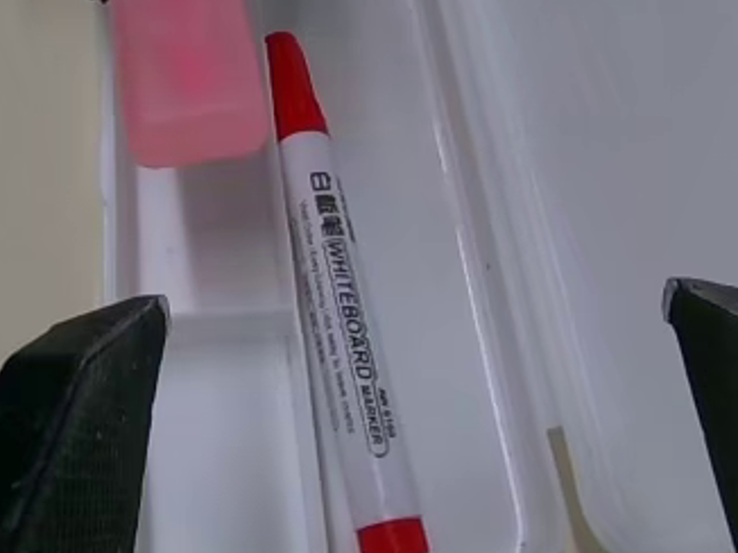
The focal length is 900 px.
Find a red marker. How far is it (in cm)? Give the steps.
Location: (354, 395)
Edge pixels: (304, 307), (361, 292)
Apparent span = sqrt((361 - 304)^2 + (307 - 292)^2) = 59 px
Physical span ≈ 1.3 cm
Depth = focal length * physical span / apparent span = 900 * 1.3 / 59 = 19.8 cm
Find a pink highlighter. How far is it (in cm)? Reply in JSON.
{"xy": [189, 66], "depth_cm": 17.6}
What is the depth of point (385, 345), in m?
0.20
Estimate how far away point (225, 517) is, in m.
0.18
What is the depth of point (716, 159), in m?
0.17
